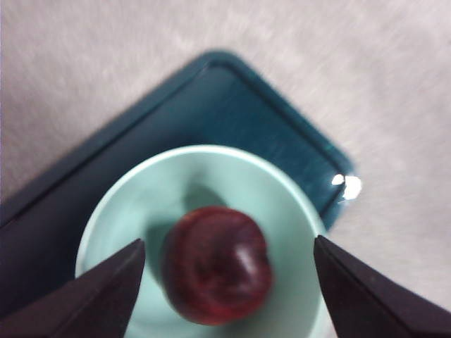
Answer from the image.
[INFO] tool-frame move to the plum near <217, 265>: left by 0.01 m; down by 0.03 m; forward by 0.03 m
